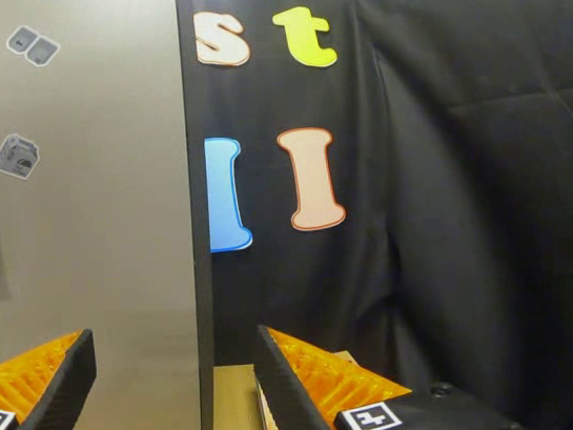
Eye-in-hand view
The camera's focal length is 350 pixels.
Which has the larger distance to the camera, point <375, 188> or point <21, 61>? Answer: point <375, 188>
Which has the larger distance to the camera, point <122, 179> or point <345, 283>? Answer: point <345, 283>
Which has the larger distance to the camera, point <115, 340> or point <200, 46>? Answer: point <200, 46>
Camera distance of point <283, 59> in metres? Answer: 0.934
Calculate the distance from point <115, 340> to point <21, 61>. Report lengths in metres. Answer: 0.348
